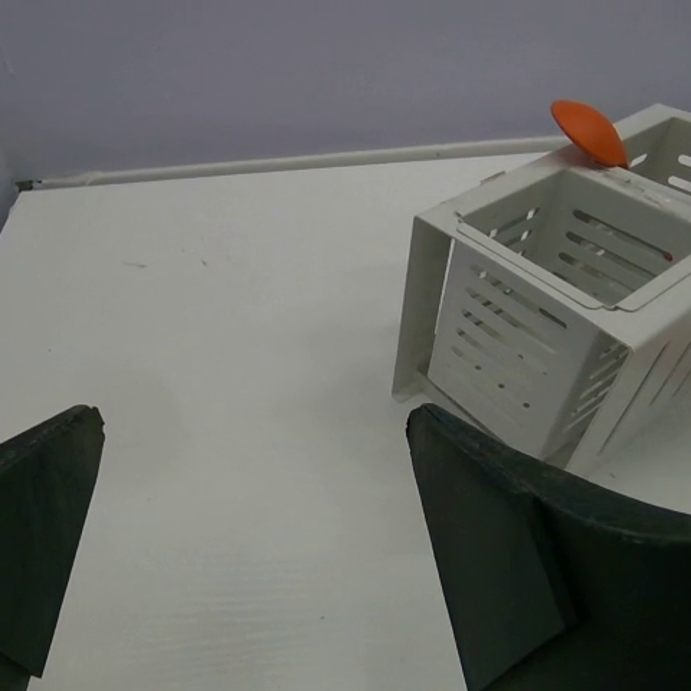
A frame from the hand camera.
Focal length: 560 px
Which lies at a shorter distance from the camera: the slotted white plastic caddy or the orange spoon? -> the slotted white plastic caddy
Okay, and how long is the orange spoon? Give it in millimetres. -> 45 millimetres
